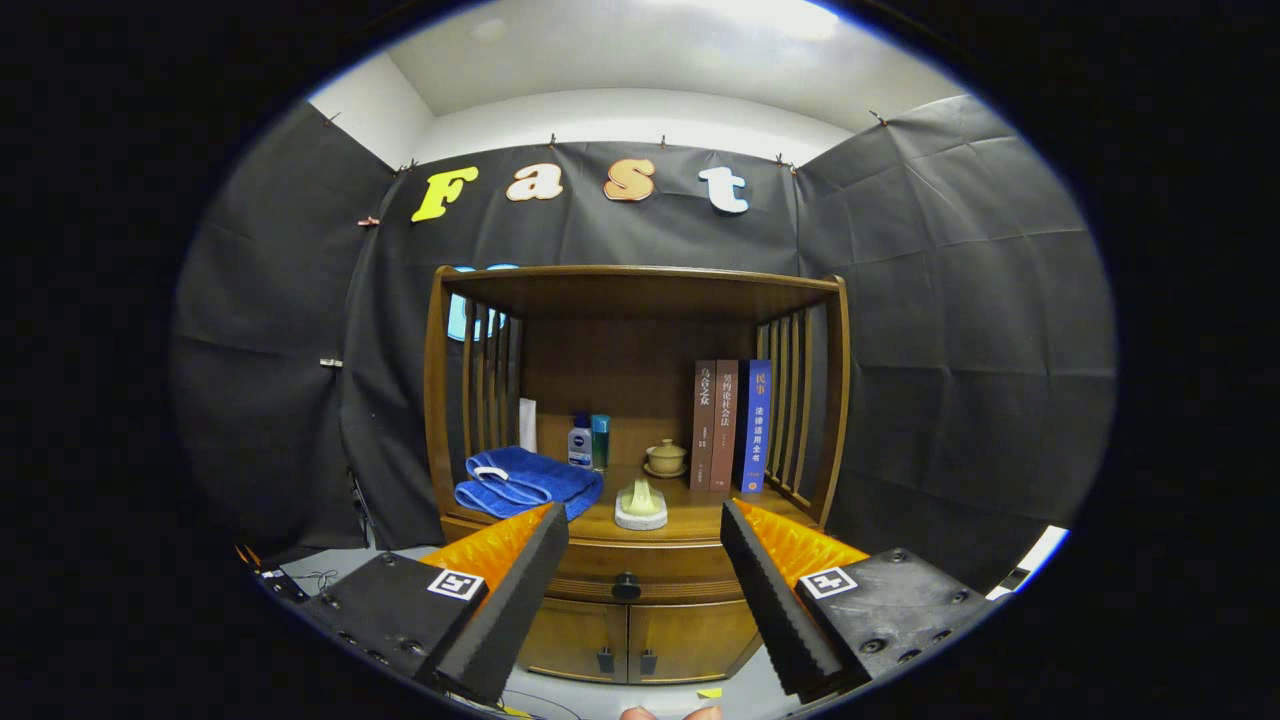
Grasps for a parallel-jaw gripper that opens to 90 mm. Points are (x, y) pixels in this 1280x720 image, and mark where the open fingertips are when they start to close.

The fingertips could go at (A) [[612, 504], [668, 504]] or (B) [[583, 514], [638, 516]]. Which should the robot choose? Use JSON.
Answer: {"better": "A", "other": "finger_hits_object"}

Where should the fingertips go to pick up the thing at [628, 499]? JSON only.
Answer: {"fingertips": [[612, 500], [670, 501]]}

